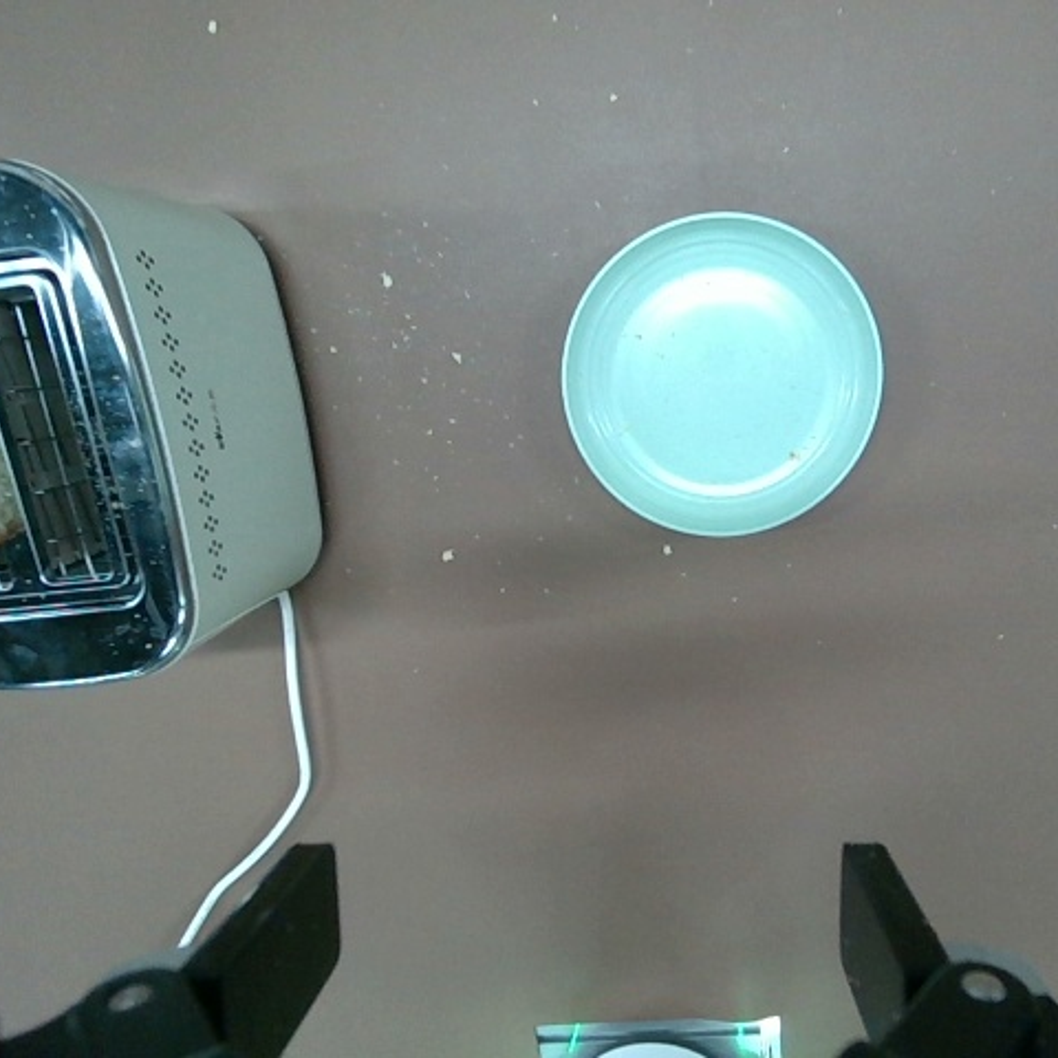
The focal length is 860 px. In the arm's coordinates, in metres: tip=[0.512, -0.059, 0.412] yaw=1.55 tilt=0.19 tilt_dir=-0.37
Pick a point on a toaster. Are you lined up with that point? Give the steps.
Toaster: pixel (113, 325)
Spot straight below the gripper: (671, 464)
Gap right in the picture ≈ -0.246 m
Gap up in the picture ≈ 0.099 m
Picture right, in the arm's axes = (cos(yaw), sin(yaw)) = (cos(1.55), sin(1.55)) = (0.021, 1.000)
Picture up, in the arm's axes = (-sin(yaw), cos(yaw)) = (-1.000, 0.021)
Move = gap right × picture right + gap up × picture up = -0.246 × (0.021, 1.000) + 0.099 × (-1.000, 0.021) = (-0.104, -0.244) m
Target = tip + move = (0.512, -0.059) + (-0.104, -0.244) = (0.408, -0.303) m
Distance to move = √((-0.104)² + (-0.244)²) = 0.265 m
Lined up (within 0.02 m)? 0.265 ≥ 0.02, so no
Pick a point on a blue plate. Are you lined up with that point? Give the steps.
Blue plate: pixel (719, 369)
Spot straight below the gripper: (671, 464)
Gap right in the picture ≈ 0.031 m
Gap up in the picture ≈ 0.061 m
Picture right, in the arm's axes = (cos(yaw), sin(yaw)) = (cos(1.55), sin(1.55)) = (0.021, 1.000)
Picture up, in the arm's axes = (-sin(yaw), cos(yaw)) = (-1.000, 0.021)
Move = gap right × picture right + gap up × picture up = 0.031 × (0.021, 1.000) + 0.061 × (-1.000, 0.021) = (-0.060, 0.032) m
Target = tip + move = (0.512, -0.059) + (-0.060, 0.032) = (0.452, -0.027) m
Distance to move = √((-0.060)² + 0.032²) = 0.068 m
Lined up (within 0.02 m)? 0.068 ≥ 0.02, so no
